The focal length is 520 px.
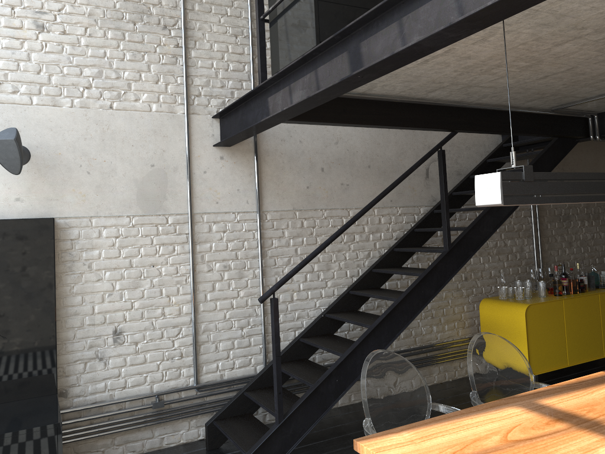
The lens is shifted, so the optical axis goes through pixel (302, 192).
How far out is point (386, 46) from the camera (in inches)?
88.6

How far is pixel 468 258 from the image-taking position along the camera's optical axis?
4137 mm

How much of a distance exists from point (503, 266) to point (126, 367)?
12.8ft

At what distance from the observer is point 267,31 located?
4518mm

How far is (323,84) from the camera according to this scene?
2.74 meters

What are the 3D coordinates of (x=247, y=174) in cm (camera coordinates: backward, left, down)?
(-432, 46, -16)

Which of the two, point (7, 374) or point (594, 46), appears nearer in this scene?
point (594, 46)

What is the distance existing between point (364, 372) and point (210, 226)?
79.6 inches

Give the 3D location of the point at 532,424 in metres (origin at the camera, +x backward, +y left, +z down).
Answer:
(-2.14, -0.94, 0.94)

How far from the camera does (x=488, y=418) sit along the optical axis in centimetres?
222

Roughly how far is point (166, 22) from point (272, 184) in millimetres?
1533

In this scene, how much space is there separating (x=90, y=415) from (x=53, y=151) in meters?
1.86

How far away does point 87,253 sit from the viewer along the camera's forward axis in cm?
372

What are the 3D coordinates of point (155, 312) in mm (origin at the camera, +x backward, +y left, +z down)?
(-3898, 1094, 890)

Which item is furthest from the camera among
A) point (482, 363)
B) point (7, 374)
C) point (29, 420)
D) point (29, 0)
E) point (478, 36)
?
point (29, 0)

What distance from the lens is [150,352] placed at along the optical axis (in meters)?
3.86

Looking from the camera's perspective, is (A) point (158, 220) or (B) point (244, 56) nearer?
(A) point (158, 220)

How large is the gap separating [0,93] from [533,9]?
3.31 metres

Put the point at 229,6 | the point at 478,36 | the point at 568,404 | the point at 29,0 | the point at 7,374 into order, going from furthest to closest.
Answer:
the point at 229,6 > the point at 29,0 > the point at 7,374 > the point at 478,36 > the point at 568,404

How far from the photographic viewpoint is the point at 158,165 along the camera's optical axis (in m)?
3.99

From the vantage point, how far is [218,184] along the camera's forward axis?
4.20m

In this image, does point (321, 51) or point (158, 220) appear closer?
point (321, 51)

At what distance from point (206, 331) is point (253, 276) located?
1.86 feet
